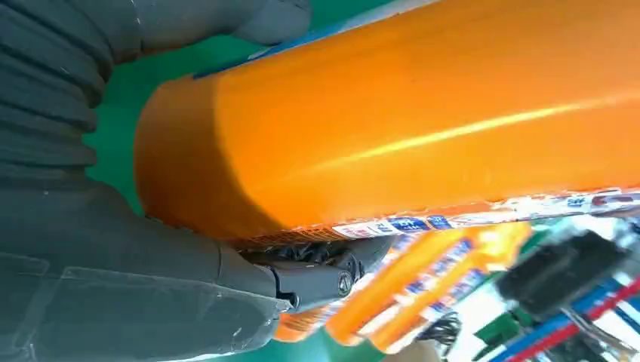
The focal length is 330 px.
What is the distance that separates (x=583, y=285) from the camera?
697mm

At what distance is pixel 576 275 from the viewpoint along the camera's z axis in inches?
27.39
